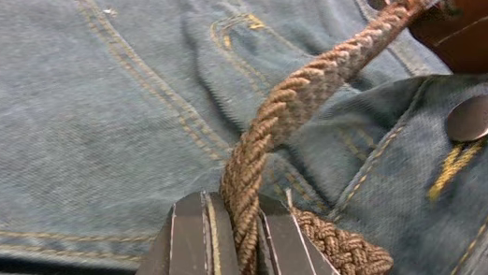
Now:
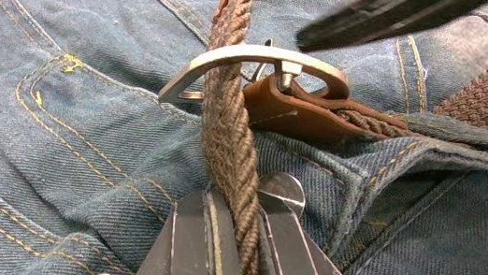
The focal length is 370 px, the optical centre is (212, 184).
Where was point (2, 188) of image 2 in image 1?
[197, 105]
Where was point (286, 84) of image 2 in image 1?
moved
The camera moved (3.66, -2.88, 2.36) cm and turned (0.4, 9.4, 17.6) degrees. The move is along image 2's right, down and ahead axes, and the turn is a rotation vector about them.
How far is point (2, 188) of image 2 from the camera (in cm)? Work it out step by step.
Match in image 1: (197, 105)
Lens distortion: small
With the camera's turn undone = (197, 105) rotated by (-0.4, -9.4, -17.6) degrees = (113, 124)
Shift in x = 113 - 2 = 111 px
Pixels from centre = 113 - 212 = -99 px
Depth = (focal length · move right - pixels from centre · move ahead) / shift = (370 · 3.66 - (-99) · 2.36) / 111 = (1354.2 - (-233.64)) / 111 = 1587.84 / 111 = 14.3 cm
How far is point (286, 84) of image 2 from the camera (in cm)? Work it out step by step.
Match in image 1: it moved, so can't triangulate
Depth ≈ 9.7 cm
